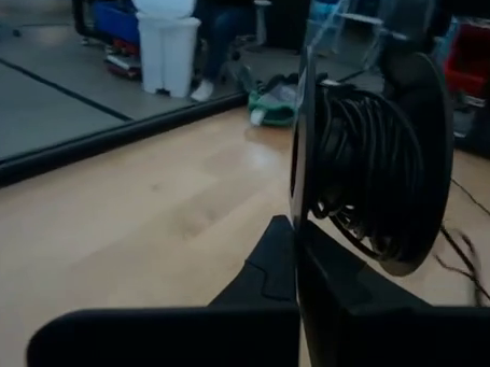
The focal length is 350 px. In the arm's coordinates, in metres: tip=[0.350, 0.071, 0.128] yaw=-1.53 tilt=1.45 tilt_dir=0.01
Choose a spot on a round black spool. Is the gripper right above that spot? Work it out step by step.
Round black spool: at (416, 90)
Where the gripper would land: (298, 236)
Offset right in the picture ≈ 0.031 m
Offset up in the picture ≈ 0.028 m
Picture right, in the arm's axes = (cos(yaw), sin(yaw)) = (cos(-1.53), sin(-1.53)) = (0.041, -0.999)
Picture up, in the arm's axes = (-sin(yaw), cos(yaw)) = (0.999, 0.041)
Move = offset right · picture right + offset up · picture up = 0.031 · (0.041, -0.999) + 0.028 · (0.999, 0.041) = (0.029, -0.030) m
Target = tip + move = (0.350, 0.071) + (0.029, -0.030) = (0.379, 0.041) m
Distance to move = √(0.029² + (-0.030)²) = 0.042 m
Lined up (within 0.02 m)? 0.042 ≥ 0.02, so no
